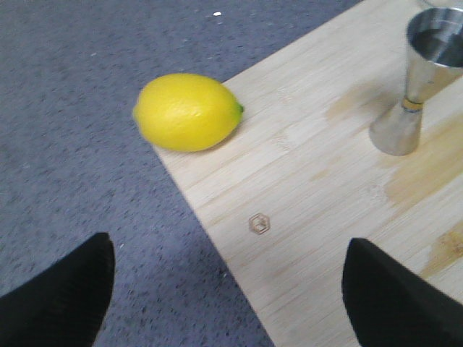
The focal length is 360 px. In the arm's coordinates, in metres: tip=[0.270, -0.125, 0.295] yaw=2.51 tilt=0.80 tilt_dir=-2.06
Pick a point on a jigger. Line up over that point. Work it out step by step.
Jigger: pixel (420, 79)
Going straight down, the gripper lands at: (253, 296)
Gap right in the image ≈ 0.109 m
Gap up in the image ≈ 0.124 m
Image right, in the arm's axes = (cos(yaw), sin(yaw)) = (cos(2.51), sin(2.51)) = (-0.807, 0.590)
Image up, in the arm's axes = (-sin(yaw), cos(yaw)) = (-0.590, -0.807)
Move = gap right * image right + gap up * image up = 0.109 * (-0.807, 0.590) + 0.124 * (-0.590, -0.807) = (-0.161, -0.036) m
Target = tip + move = (0.270, -0.125) + (-0.161, -0.036) = (0.109, -0.161) m
Length of the move = sqrt((-0.161)^2 + (-0.036)^2) = 0.165 m
Lined up before moving (within 0.02 m)? 0.165 >= 0.02, so no
